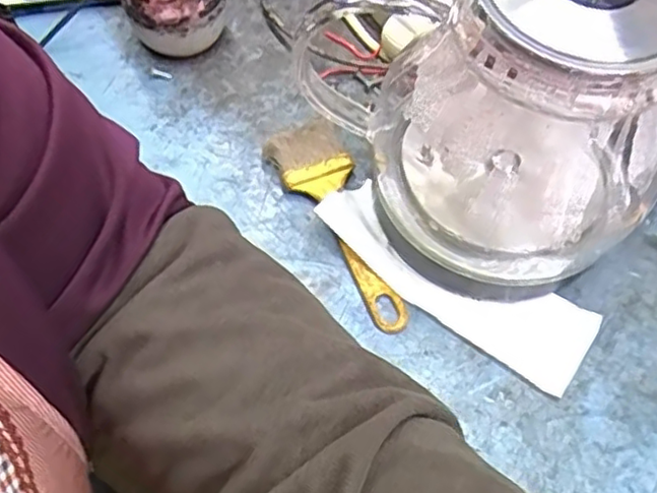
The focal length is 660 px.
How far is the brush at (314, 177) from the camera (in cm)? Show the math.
Edge pixels: (280, 131), (407, 323)
Real size across the line of sight ≈ 13.3 cm
Size in pixels = √((407 − 280)² + (323 − 131)²) = 230 px
Distance = focal length × real size / size in pixels = 660 × 13.3 / 230 = 38.2 cm
